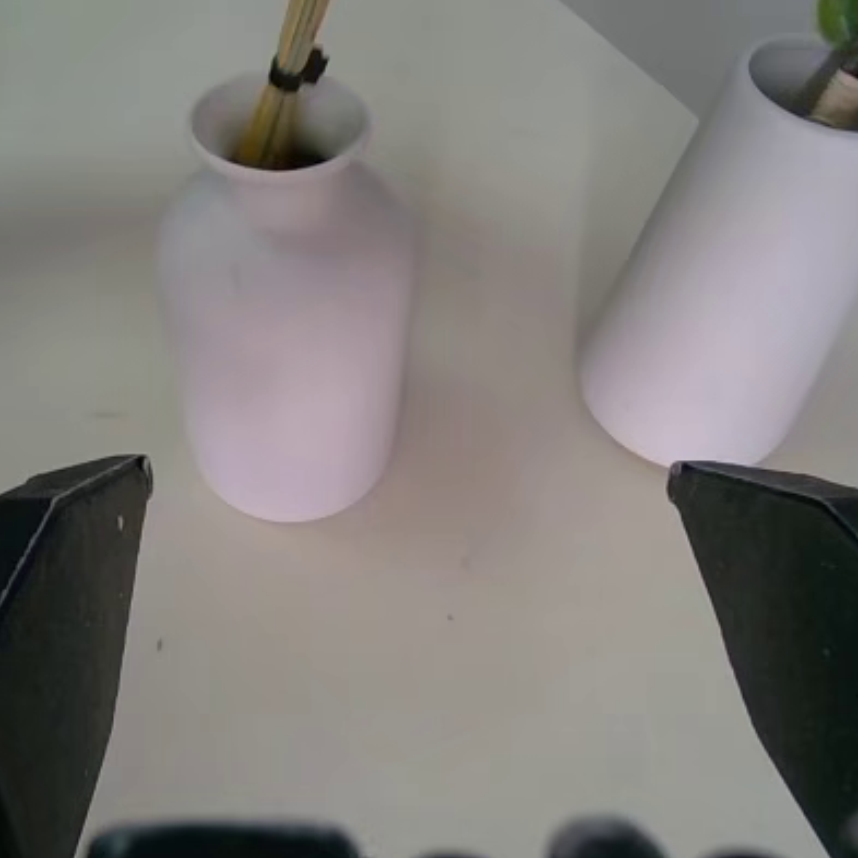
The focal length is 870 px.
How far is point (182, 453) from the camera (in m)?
0.316
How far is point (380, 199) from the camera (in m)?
0.228
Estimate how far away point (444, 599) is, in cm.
28.6
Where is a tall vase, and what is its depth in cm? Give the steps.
Pixel: (756, 269)
Endpoints: (659, 200), (852, 302)
Size in the image = √((852 − 659)² + (302 − 200)²) = 218 px
True size ≈ 6.6 cm
Distance from the camera = focal length × true size / size in the image = 870 × 6.6 / 218 = 26.3 cm
